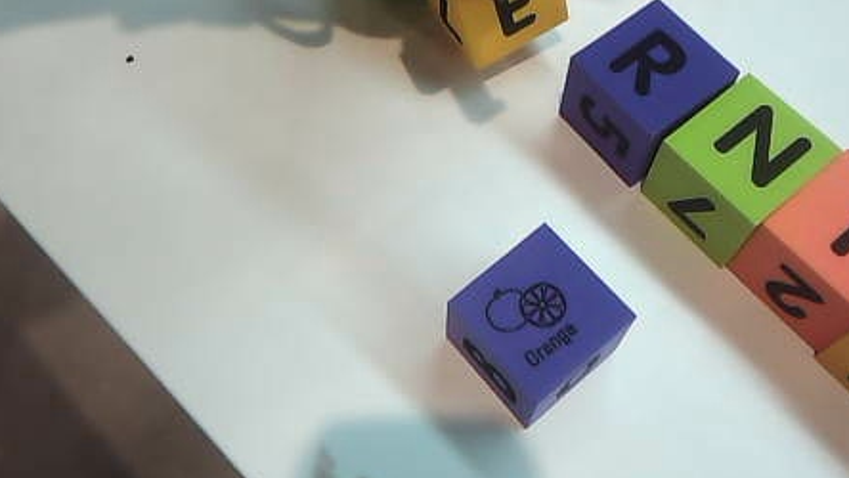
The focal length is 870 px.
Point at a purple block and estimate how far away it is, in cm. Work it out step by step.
Location: (538, 318)
Edges: (490, 267), (584, 376)
Size in pixels = sqrt((584 - 490)^2 + (376 - 267)^2) = 144 px
Physical size ≈ 5.3 cm
Distance = focal length * physical size / size in pixels = 870 * 5.3 / 144 = 32.0 cm
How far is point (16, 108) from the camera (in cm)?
43.1
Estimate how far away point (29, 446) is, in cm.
109.2
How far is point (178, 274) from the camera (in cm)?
39.1
